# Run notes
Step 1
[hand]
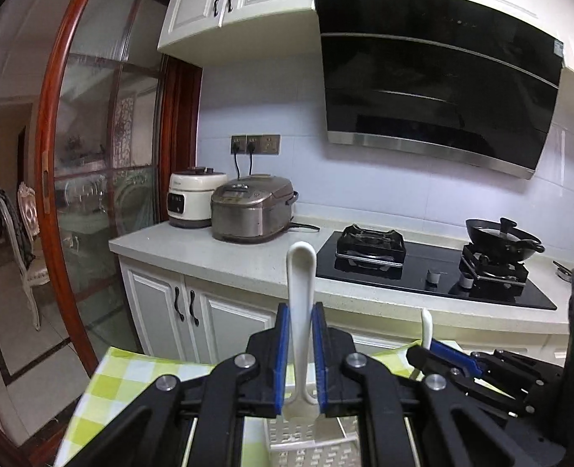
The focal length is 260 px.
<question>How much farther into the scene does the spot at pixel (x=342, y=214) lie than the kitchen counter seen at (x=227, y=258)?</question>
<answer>36.3 cm.</answer>
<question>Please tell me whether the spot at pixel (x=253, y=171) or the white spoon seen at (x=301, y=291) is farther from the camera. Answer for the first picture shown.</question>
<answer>The spot at pixel (x=253, y=171).</answer>
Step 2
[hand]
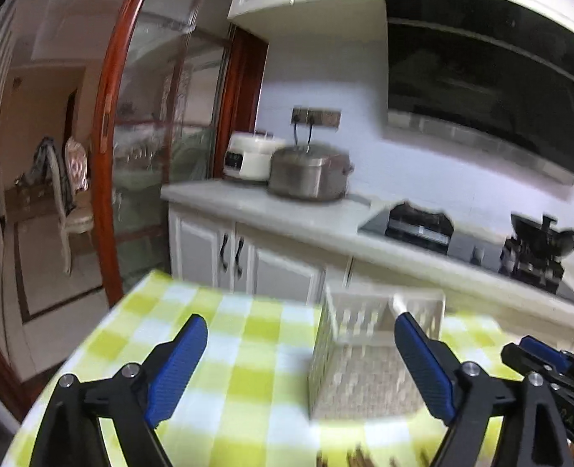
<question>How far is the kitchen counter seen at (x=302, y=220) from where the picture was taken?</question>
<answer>69.7 cm.</answer>
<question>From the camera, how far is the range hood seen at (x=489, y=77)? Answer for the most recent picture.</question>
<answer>56.3 cm.</answer>
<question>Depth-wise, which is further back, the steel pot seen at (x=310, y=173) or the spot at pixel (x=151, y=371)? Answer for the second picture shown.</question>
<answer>The steel pot seen at (x=310, y=173).</answer>
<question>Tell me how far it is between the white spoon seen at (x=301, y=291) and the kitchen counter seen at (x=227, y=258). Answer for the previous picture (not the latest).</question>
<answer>65.0 cm.</answer>
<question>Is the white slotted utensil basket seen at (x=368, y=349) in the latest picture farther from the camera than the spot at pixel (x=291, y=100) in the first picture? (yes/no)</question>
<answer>No.</answer>
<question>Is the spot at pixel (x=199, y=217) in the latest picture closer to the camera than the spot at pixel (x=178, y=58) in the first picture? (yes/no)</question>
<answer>Yes.</answer>
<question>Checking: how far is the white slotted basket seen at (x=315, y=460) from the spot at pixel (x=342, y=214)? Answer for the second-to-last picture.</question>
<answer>100.6 cm.</answer>
